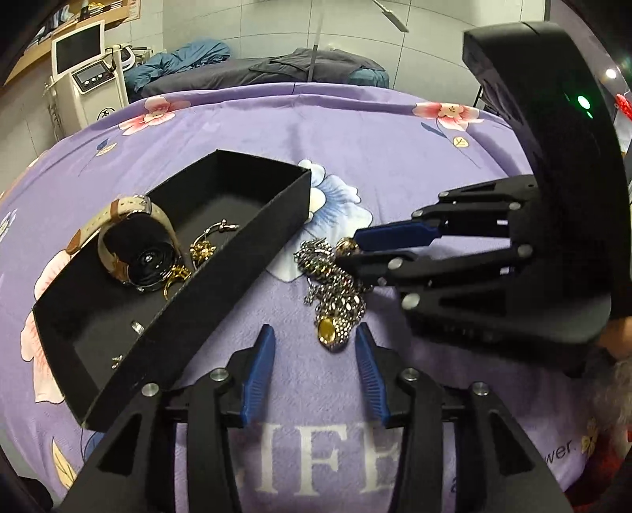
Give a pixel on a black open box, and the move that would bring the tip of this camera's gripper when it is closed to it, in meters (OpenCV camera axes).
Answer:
(237, 253), offset (-0.040, -0.042, -0.012)

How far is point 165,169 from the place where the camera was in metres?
0.23

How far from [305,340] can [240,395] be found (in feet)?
0.19

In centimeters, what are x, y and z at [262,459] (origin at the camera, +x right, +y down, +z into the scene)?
(-2.4, 8.7, 8.2)

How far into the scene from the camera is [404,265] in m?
0.10

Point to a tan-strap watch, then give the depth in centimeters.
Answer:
(134,241), 13.1 centimeters

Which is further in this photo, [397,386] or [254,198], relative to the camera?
[254,198]

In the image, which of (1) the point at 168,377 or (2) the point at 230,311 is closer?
(1) the point at 168,377

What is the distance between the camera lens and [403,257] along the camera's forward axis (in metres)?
0.11

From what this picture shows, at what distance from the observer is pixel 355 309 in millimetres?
134

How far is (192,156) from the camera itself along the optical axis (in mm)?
246

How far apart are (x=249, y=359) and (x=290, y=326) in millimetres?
41

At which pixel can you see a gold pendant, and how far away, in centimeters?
(327,330), 12.5 centimeters

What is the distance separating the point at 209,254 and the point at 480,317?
0.16 m

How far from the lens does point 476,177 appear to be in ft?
0.79

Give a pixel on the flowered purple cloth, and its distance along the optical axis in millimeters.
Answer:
(395, 166), 243 millimeters

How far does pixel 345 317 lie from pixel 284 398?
5.4 centimetres

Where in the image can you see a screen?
(83, 79)

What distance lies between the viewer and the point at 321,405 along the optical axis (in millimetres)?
102

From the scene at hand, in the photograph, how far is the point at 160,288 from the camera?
5.27 inches

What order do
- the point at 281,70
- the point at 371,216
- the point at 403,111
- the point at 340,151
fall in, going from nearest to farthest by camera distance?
the point at 371,216 < the point at 340,151 < the point at 403,111 < the point at 281,70

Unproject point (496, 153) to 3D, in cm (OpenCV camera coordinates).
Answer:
(27.4, -17.3, 26.0)
